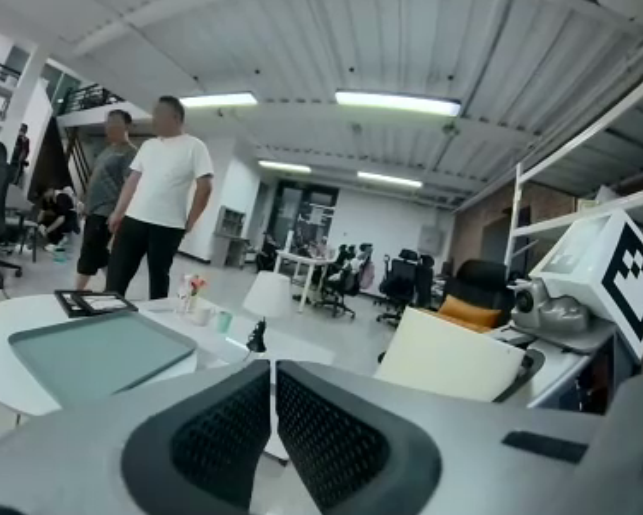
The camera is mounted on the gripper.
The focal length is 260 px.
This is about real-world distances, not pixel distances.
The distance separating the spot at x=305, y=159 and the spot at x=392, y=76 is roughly 3.2 metres.
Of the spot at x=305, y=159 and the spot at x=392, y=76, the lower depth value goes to the spot at x=392, y=76.
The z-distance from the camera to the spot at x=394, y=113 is 3.2 metres.
